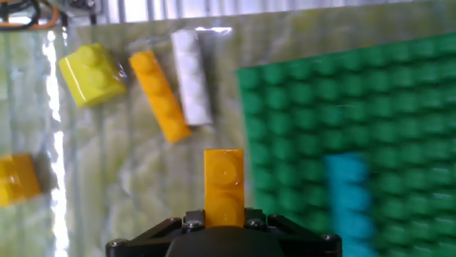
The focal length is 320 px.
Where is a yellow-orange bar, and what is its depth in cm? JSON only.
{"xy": [143, 61], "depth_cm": 40.8}
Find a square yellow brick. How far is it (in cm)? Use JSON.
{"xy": [89, 68], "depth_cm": 40.2}
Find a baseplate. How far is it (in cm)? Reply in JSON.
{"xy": [363, 101], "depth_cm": 39.4}
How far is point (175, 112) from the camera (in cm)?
42.1
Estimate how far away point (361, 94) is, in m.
0.389
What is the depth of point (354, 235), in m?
0.360
